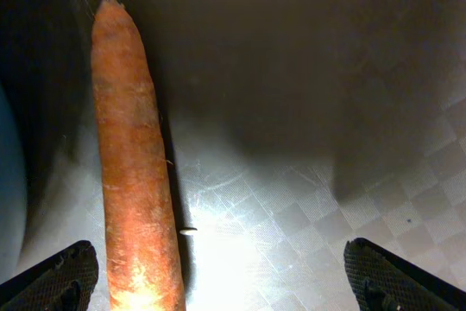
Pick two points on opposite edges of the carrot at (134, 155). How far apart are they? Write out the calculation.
Actual size ≈ 2.1 cm
Opposite edges: (101, 159), (164, 152)
Size in the image = sqrt((164 - 101)^2 + (159 - 152)^2) = 63 px
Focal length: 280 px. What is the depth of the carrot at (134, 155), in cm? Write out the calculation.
Distance = focal length * actual size / size in the image = 280 * 2.1 / 63 = 9.3 cm
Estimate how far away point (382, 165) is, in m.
0.107
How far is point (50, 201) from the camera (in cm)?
12.0
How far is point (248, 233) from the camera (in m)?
0.119
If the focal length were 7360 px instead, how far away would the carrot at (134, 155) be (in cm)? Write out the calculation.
Distance = focal length * actual size / size in the image = 7360 * 2.1 / 63 = 245.3 cm
